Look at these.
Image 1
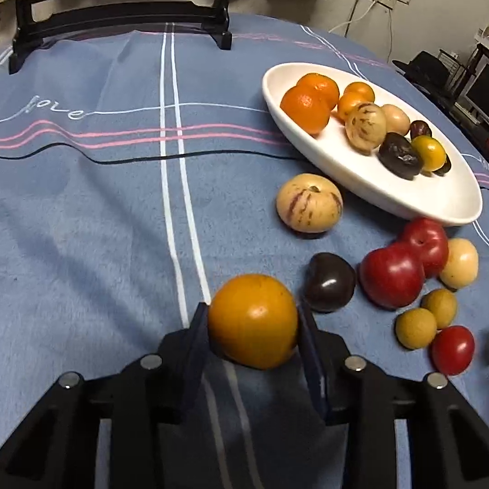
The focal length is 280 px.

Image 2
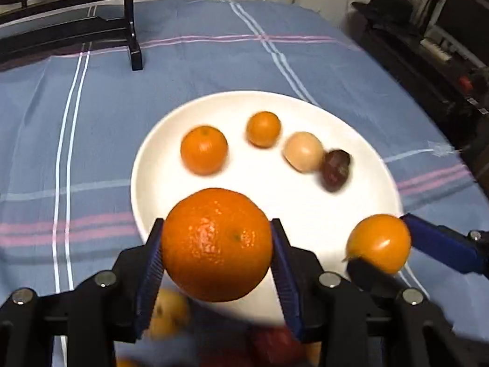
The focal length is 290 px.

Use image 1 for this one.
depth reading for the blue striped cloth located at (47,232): 12.4 cm.
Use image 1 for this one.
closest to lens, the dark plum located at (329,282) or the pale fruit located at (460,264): The dark plum.
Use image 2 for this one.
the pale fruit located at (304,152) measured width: 4.5 cm.
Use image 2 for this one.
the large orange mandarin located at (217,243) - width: 4.1 cm.
